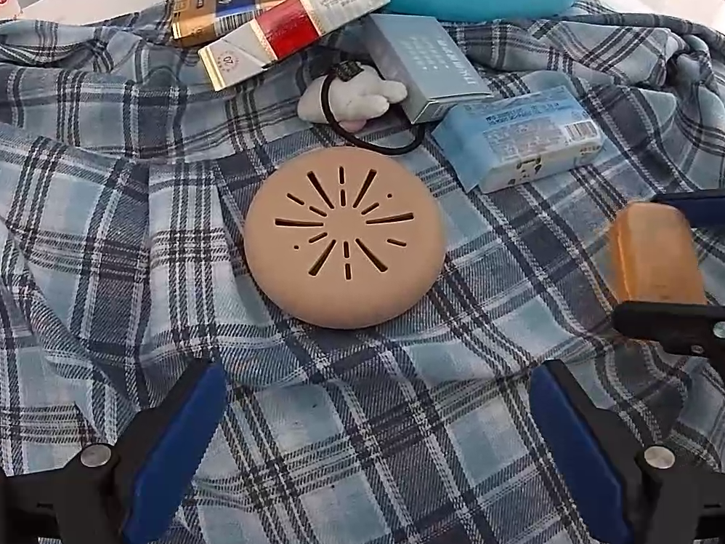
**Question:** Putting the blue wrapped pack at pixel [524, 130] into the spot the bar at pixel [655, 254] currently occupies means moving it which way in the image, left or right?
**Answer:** Right

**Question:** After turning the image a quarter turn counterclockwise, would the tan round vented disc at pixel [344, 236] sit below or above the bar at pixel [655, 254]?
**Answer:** Below

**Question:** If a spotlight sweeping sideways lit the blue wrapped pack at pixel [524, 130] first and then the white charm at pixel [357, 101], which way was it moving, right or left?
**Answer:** Left

